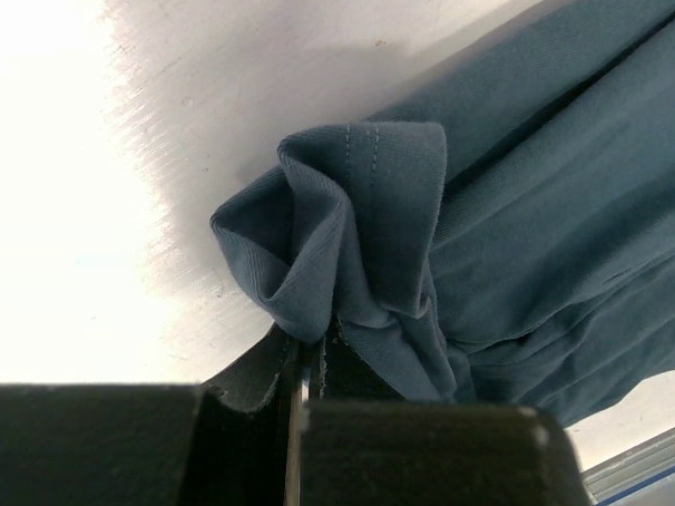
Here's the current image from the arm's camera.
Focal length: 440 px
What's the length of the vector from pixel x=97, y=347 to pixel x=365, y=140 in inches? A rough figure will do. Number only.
5
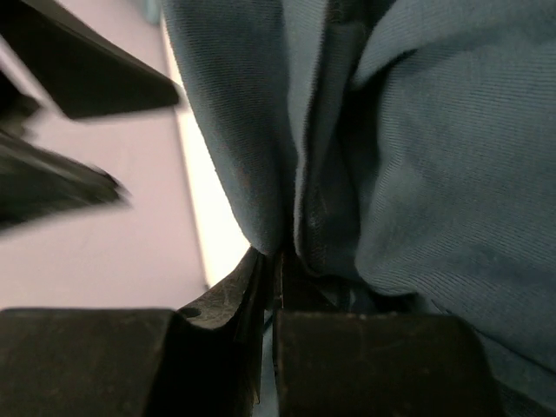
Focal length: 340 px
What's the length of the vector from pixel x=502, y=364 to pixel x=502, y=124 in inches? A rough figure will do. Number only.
2
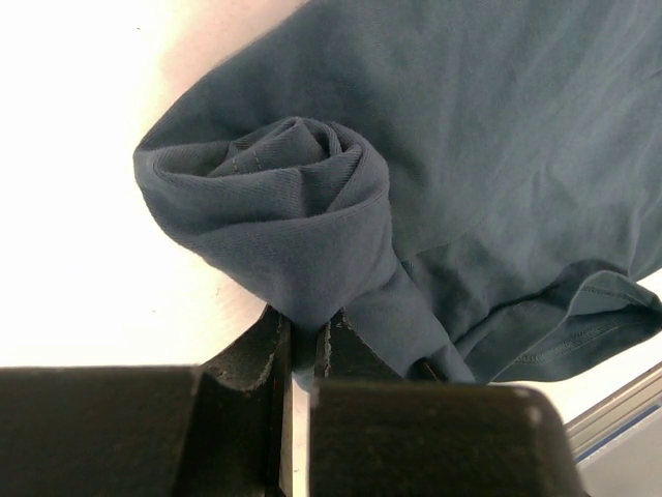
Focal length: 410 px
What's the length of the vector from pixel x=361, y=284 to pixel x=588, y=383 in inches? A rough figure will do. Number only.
12
